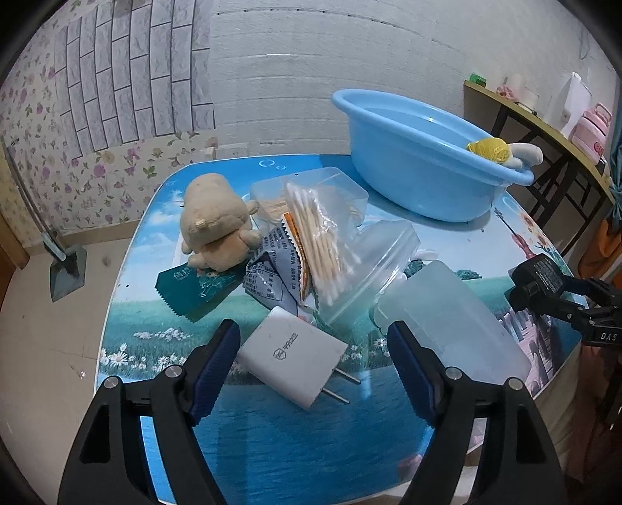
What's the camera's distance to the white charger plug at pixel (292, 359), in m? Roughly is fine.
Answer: About 0.11 meters.
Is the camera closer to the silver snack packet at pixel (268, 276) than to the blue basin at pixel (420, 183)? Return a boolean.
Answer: True
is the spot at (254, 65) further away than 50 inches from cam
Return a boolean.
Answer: False
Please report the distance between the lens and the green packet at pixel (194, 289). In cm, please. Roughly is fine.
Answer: About 14 centimeters.
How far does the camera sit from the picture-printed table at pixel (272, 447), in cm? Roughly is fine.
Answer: About 9 centimeters.
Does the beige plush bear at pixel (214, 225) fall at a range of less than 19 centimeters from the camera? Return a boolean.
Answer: True
